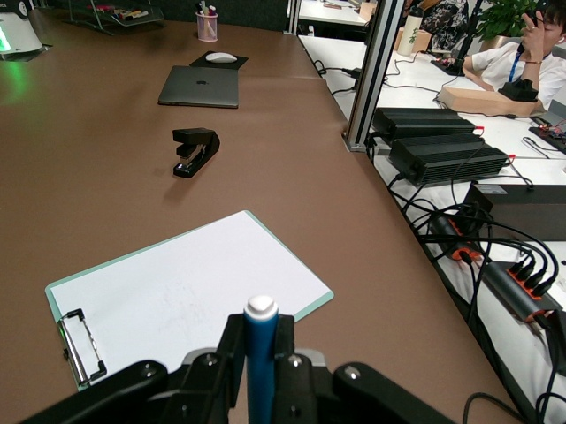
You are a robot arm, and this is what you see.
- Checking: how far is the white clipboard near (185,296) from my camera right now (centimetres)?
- Around 44.4 cm
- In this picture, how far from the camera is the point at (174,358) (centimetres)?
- Around 37.9 cm
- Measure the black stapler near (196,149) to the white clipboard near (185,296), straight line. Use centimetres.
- Around 32.7 cm
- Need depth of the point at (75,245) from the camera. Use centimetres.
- Around 49.4 cm
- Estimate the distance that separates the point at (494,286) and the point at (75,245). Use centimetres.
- Around 63.3 cm
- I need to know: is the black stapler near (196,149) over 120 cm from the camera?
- No
